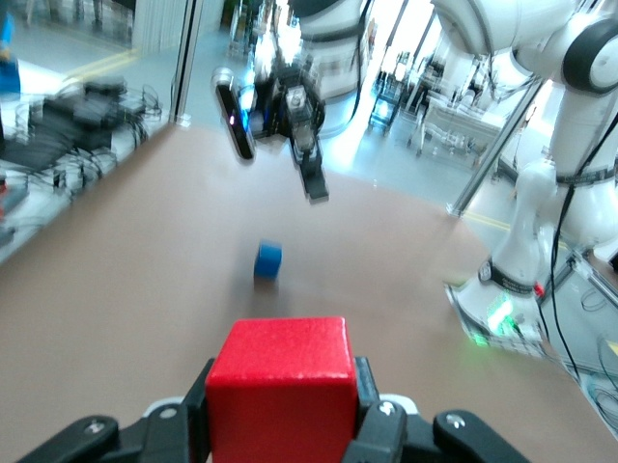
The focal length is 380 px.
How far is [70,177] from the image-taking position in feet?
2.856

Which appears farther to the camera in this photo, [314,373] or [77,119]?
[77,119]

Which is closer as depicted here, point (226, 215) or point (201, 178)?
point (226, 215)

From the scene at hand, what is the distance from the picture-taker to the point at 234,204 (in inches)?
41.34

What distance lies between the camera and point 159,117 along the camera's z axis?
1.312 meters

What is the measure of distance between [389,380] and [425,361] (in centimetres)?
11.9

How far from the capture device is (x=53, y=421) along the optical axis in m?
0.457

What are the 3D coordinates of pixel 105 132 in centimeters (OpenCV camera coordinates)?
(-58.5, -29.3, 105.4)

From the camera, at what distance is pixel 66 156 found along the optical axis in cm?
91.9

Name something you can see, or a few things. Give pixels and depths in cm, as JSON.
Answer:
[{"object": "blue cube", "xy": [267, 260], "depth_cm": 80.7}]

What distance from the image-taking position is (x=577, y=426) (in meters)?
0.766

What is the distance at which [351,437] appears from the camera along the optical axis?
0.123 m

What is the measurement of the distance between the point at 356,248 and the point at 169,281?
21.34 inches

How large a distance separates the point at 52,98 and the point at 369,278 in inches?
40.25

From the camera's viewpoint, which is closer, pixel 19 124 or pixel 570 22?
pixel 570 22

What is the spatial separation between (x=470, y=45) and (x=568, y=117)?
0.315 metres

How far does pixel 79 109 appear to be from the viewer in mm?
1046

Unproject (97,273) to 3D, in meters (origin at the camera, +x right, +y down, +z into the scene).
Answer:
(-0.391, 0.069, 0.676)
